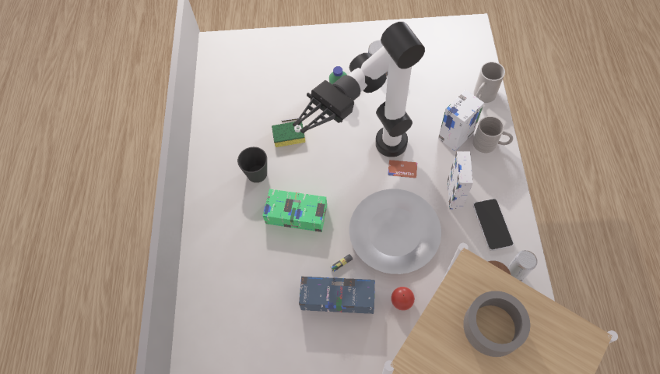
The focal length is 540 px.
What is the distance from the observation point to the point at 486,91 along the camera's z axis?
1692mm

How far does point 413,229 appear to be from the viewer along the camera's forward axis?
1551mm

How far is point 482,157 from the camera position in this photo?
5.421ft

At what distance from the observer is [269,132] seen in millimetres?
1725

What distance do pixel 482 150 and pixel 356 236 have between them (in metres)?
0.474

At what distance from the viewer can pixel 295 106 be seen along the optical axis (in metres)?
1.767

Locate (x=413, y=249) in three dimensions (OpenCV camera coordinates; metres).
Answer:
(0.235, 0.176, 1.523)

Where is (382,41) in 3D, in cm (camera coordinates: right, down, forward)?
(12.5, -34.6, 129.5)

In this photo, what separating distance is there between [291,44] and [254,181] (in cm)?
54.9

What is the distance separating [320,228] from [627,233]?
1.665 m

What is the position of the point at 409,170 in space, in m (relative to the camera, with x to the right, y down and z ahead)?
(0.241, -0.051, 1.642)

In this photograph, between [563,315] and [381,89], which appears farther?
[381,89]

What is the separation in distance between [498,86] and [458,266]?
2.841 ft

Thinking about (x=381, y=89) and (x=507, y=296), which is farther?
(x=381, y=89)

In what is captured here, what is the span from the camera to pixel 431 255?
4.928 ft

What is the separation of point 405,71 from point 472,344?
0.687 m

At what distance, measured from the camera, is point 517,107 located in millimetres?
2800

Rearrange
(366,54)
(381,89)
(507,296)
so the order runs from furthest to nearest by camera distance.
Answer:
(381,89), (366,54), (507,296)

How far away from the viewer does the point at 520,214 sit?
5.124 feet

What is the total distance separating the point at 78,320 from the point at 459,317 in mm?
1995

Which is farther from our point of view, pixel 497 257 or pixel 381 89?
pixel 381 89

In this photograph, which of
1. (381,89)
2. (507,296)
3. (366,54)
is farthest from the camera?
(381,89)

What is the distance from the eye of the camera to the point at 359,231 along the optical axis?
1.548 metres
